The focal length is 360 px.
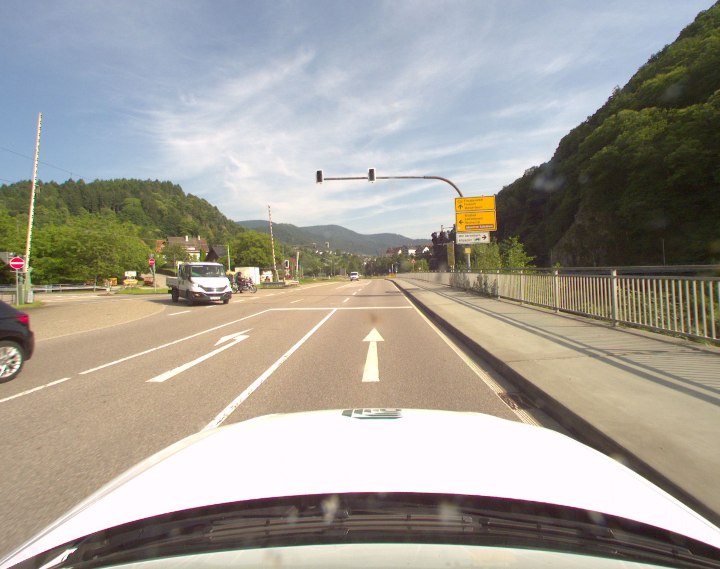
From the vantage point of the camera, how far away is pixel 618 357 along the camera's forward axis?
17.0ft

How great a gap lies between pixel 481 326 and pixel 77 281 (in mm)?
64275

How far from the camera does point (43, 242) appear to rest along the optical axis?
56.3 m

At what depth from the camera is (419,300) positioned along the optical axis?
16292mm

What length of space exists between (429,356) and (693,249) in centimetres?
8823

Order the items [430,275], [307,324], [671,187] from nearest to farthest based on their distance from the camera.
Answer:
[307,324], [430,275], [671,187]

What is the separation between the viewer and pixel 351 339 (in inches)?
332

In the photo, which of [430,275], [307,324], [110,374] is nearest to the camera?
[110,374]

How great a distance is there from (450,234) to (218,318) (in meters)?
13.1

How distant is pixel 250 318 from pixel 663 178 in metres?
97.6

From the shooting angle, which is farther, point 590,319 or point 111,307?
point 111,307

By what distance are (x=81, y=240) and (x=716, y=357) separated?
67.4 metres

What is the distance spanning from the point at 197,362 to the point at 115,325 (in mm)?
7144

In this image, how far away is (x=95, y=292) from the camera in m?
56.3

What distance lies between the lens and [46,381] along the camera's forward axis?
558 cm

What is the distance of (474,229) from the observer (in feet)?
65.4

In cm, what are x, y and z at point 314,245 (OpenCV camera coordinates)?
(-687, -596, 5629)

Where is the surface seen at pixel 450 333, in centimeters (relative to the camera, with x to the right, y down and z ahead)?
(221, 116, 888)

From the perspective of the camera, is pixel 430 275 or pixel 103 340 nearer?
pixel 103 340

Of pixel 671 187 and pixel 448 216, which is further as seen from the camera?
pixel 671 187

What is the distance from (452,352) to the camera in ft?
22.6

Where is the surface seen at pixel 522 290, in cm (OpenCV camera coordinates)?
(545, 19, 1206)

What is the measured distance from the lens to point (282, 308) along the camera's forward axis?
1593 cm
